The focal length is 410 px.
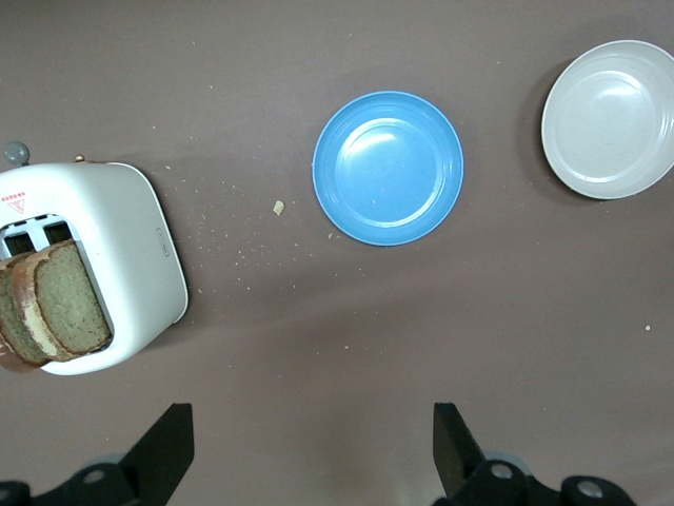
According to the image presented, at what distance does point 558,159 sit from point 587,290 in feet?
0.653

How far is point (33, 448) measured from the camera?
0.628 metres

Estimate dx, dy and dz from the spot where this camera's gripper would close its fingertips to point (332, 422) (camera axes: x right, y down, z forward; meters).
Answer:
(-0.002, 0.192, 0.464)

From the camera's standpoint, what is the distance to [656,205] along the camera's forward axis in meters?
0.573

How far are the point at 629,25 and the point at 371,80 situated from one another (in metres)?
0.341

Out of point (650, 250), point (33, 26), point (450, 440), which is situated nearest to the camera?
point (450, 440)

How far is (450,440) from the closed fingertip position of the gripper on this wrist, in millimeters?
60

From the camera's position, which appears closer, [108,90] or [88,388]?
[108,90]

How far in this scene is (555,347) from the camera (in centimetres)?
61.2

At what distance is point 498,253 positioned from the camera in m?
0.583

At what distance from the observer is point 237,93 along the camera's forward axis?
53.4 cm

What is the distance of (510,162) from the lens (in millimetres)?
559

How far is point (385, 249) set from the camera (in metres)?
0.579

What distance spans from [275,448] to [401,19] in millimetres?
642

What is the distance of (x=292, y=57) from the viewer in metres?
0.527

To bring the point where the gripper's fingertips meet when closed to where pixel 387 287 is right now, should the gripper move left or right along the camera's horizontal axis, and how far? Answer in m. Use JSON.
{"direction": "right", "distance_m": 0.077}

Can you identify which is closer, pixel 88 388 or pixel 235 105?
pixel 235 105

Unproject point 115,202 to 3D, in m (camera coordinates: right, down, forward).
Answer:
(-0.245, -0.059, 0.442)

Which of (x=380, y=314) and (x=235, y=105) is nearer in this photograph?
(x=235, y=105)

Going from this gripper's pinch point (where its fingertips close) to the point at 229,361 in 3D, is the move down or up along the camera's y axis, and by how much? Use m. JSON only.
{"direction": "down", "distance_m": 0.092}

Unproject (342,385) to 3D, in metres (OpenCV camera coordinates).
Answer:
(0.004, 0.193, 0.617)

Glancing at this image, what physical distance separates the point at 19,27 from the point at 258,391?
22.68 inches

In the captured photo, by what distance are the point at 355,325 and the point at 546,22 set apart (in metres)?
0.478

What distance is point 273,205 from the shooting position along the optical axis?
0.563 m

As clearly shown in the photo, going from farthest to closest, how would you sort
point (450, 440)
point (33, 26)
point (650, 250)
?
point (650, 250) > point (33, 26) > point (450, 440)

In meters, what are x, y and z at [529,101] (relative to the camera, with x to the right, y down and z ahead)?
(0.253, -0.209, 0.544)

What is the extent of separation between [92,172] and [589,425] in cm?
77.6
